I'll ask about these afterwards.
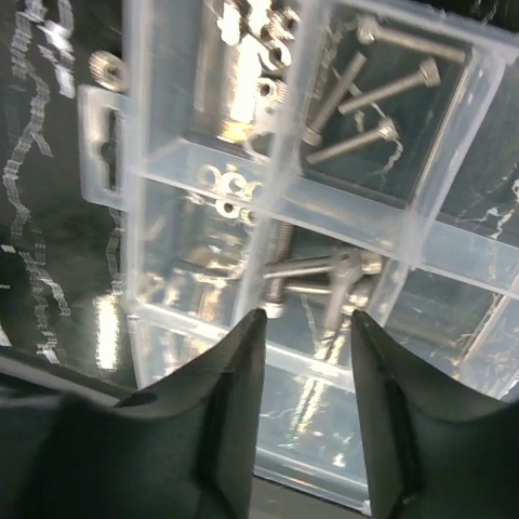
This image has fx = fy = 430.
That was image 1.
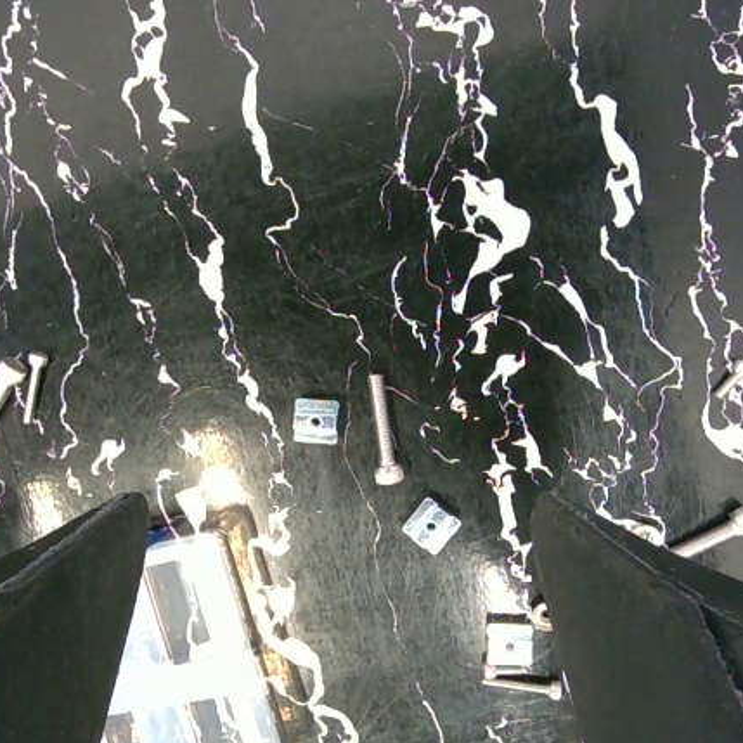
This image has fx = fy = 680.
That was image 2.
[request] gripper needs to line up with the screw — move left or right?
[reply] left
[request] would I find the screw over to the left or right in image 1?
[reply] right
